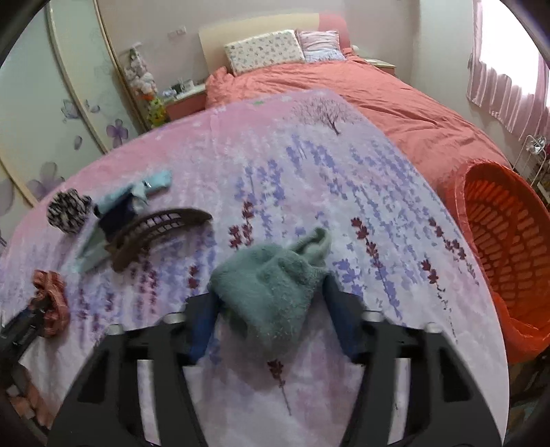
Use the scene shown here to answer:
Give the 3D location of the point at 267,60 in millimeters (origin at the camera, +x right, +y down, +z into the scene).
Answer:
(-69, -1422, 1447)

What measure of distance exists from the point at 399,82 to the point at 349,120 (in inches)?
57.25

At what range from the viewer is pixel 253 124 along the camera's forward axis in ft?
0.91

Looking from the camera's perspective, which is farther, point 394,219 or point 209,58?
point 209,58

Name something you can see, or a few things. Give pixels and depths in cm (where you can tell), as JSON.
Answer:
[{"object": "fuzzy teal sock", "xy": [272, 289], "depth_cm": 10.3}, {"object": "coral duvet", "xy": [378, 93], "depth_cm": 94.9}, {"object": "orange laundry basket", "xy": [461, 193]}]

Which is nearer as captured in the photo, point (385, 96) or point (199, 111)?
point (385, 96)

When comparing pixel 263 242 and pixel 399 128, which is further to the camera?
pixel 399 128

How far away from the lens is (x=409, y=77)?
6.417 ft

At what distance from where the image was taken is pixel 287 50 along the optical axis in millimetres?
1429

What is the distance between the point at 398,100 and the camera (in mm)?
864

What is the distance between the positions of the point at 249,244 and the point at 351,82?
4.622ft

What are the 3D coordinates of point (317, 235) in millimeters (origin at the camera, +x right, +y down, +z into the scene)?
(26, 7, 130)

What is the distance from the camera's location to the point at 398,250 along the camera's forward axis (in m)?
0.14

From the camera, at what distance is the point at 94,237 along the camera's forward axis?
15.4 cm

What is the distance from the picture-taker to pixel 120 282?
150 mm

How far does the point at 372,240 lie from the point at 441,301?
71 millimetres

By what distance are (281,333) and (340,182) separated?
0.454ft

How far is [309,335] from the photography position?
0.11 meters
